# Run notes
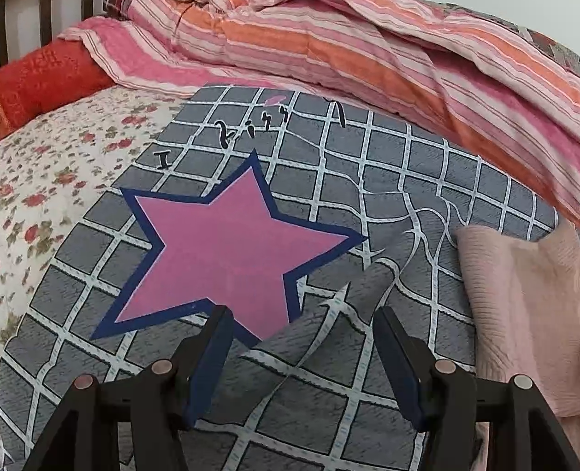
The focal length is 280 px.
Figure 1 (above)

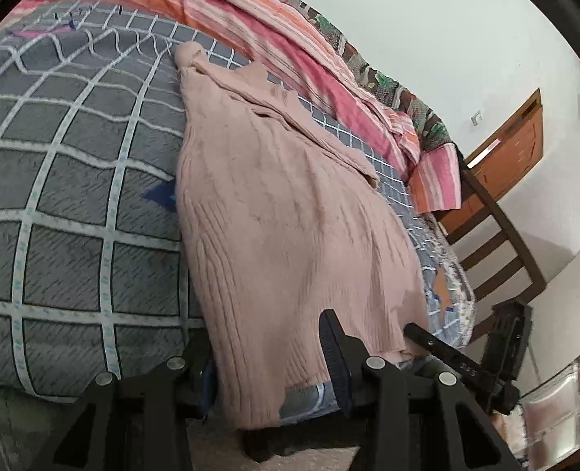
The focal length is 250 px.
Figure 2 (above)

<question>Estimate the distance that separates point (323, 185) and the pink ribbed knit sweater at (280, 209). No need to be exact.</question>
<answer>Somewhere around 7 centimeters.</answer>
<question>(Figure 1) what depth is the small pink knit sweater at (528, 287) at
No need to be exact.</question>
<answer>18 centimeters, roughly.</answer>
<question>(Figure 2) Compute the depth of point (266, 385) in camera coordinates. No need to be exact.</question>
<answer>9 centimeters from the camera.</answer>
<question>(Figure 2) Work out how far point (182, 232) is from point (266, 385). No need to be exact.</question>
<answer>Somewhere around 8 centimeters.</answer>
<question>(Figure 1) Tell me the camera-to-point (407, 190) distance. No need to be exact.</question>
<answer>Around 26 centimeters.</answer>
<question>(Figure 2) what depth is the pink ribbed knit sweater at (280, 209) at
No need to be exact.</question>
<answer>Depth: 16 centimeters.</answer>
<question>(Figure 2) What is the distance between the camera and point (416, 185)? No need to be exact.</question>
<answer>That's 72 centimeters.</answer>
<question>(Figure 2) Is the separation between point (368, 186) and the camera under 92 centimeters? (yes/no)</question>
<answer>Yes.</answer>
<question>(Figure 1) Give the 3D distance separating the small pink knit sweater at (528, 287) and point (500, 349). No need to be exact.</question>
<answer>Around 8 centimeters.</answer>
